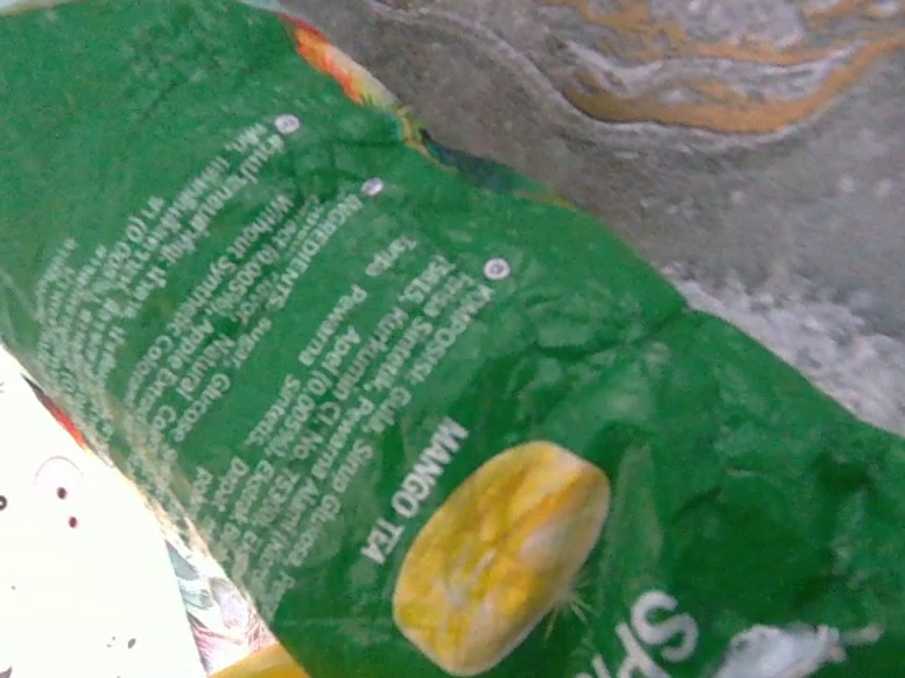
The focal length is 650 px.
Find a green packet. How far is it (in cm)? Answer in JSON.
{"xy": [563, 535], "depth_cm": 5.2}
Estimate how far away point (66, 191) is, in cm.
6.8
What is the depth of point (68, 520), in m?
0.172
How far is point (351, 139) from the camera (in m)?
0.068
